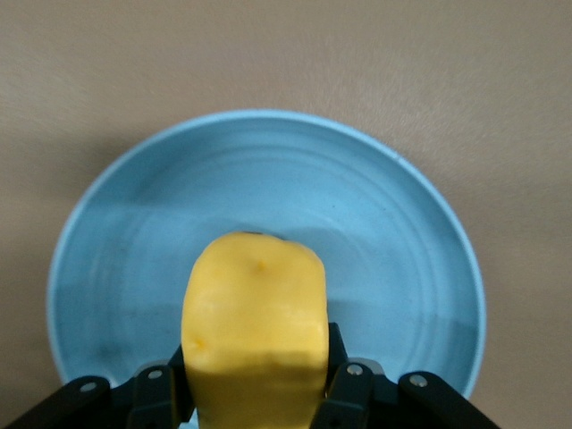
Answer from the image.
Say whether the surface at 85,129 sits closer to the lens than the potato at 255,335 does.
No
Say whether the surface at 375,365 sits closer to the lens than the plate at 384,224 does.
Yes
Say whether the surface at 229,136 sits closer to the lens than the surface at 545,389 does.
Yes
